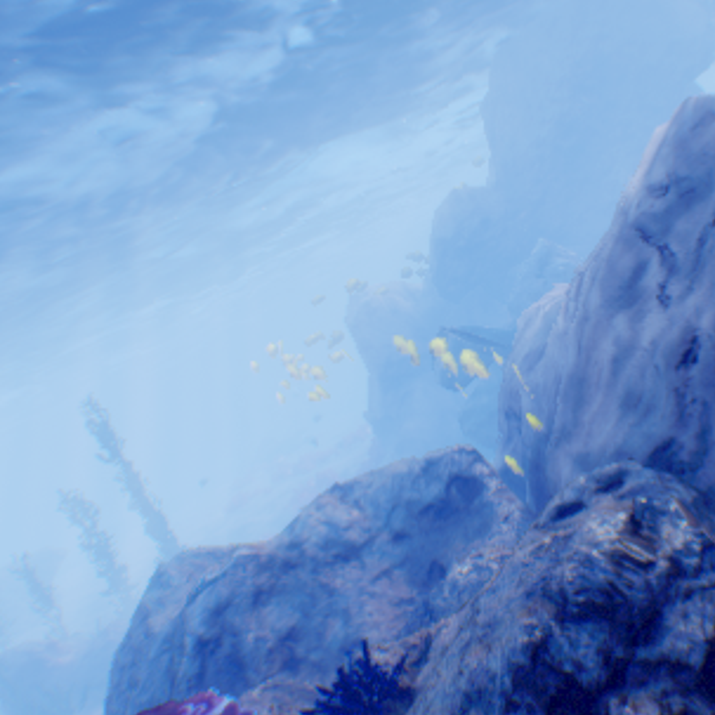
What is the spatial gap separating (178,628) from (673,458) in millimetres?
5547

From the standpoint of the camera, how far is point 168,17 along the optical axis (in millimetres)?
15692

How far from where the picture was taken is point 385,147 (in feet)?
121

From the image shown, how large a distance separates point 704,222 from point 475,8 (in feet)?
66.3

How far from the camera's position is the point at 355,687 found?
466 cm

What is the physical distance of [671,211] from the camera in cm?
604

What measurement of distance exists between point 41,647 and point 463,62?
78.2ft

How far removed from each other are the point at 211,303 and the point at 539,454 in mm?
55975

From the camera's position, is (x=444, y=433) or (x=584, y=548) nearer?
(x=584, y=548)

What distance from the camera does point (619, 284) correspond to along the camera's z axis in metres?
6.20

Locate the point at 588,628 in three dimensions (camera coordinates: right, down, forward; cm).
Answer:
(106, 121, 340)

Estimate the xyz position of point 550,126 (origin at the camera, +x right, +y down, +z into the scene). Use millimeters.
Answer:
(7356, -8761, 26933)

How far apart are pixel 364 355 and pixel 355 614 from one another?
2239 centimetres

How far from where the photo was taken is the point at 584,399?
634 centimetres

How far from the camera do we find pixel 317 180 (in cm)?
3691

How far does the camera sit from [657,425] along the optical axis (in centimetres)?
516

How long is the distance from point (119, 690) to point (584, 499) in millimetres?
7243

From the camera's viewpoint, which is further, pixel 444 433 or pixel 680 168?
pixel 444 433

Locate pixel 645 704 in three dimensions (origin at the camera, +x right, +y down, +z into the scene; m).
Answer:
(1.18, 1.39, 3.05)

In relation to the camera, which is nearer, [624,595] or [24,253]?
[624,595]

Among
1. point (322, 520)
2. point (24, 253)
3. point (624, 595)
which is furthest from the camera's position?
point (24, 253)

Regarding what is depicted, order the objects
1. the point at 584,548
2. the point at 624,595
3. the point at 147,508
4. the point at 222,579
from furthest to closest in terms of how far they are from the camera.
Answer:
1. the point at 147,508
2. the point at 222,579
3. the point at 584,548
4. the point at 624,595

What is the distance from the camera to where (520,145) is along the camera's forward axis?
27489 millimetres
